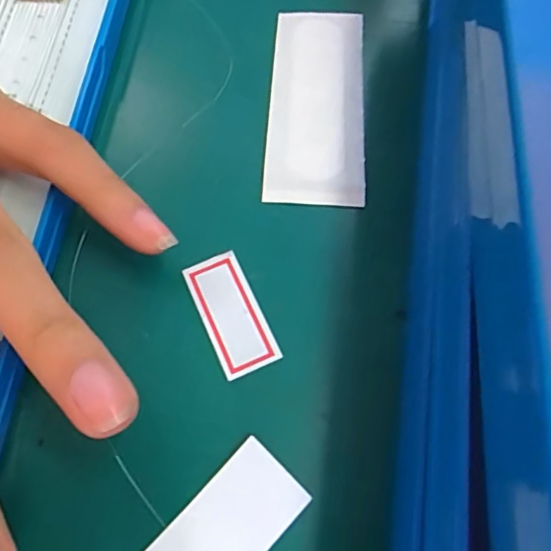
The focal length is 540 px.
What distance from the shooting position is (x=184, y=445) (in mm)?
130

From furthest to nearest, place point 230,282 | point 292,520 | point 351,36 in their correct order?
1. point 351,36
2. point 230,282
3. point 292,520

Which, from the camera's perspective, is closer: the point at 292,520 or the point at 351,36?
the point at 292,520

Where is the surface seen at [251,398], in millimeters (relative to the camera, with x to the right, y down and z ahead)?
(-6, 30, 134)

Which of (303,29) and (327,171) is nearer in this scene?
(327,171)

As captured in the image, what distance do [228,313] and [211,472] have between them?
0.131 feet

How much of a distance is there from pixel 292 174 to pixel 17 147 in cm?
7.4

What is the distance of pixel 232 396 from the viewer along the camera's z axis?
134 mm

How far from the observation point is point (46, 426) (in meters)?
0.131

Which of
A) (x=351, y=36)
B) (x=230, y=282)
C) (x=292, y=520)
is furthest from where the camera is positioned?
(x=351, y=36)

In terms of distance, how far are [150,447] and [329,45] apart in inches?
5.65

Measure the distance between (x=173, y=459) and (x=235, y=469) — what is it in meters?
0.015

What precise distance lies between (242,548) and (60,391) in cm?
5.3

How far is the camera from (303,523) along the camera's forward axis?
0.396ft

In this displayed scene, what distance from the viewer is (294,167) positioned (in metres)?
0.163

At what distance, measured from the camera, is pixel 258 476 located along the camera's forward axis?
0.125 meters

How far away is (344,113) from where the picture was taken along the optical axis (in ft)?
0.566

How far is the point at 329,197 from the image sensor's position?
0.159 m

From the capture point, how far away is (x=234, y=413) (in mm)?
132

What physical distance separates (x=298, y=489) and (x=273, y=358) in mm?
32

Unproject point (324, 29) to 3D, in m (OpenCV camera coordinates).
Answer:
(0.017, -0.088, 0.194)

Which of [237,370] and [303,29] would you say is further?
[303,29]

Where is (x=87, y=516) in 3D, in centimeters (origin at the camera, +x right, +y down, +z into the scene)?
(-4.2, 5.4, 12.3)
